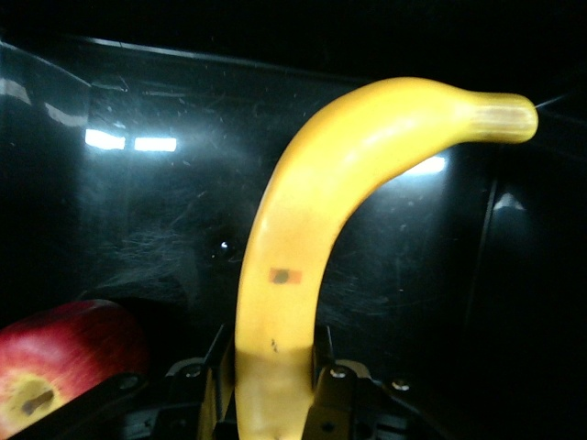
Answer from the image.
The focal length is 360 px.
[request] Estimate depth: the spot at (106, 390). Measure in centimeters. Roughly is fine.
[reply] 11 cm.
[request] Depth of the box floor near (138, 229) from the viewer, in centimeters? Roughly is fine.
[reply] 21 cm.
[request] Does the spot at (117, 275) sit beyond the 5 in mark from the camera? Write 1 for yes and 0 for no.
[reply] 1
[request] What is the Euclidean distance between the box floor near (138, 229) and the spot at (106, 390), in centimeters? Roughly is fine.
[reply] 12 cm.
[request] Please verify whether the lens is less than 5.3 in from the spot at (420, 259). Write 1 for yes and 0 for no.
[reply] 0
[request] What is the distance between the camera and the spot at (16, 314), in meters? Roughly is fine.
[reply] 0.22 m.
